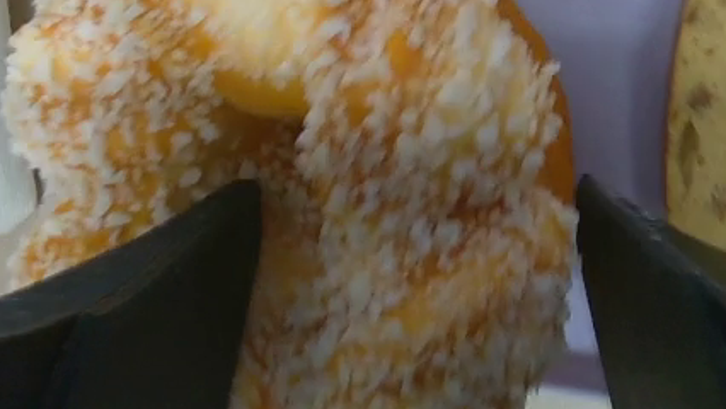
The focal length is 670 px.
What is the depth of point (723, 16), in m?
0.15
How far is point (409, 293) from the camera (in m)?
0.10
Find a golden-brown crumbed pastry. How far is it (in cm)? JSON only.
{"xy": [290, 34], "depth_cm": 9.8}
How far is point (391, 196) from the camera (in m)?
0.10
